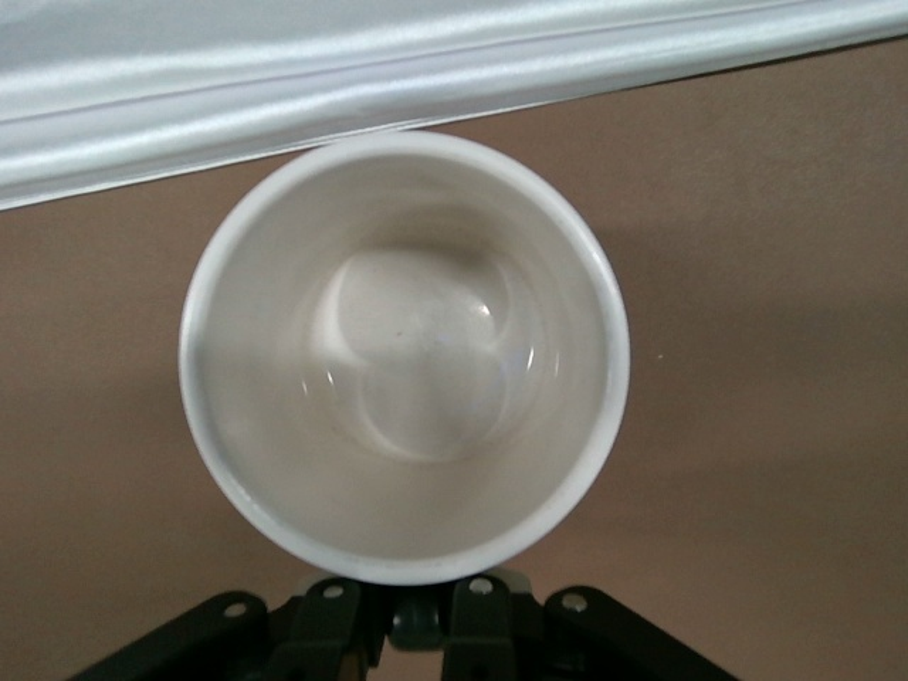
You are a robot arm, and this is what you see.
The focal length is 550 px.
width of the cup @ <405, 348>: 3.6in
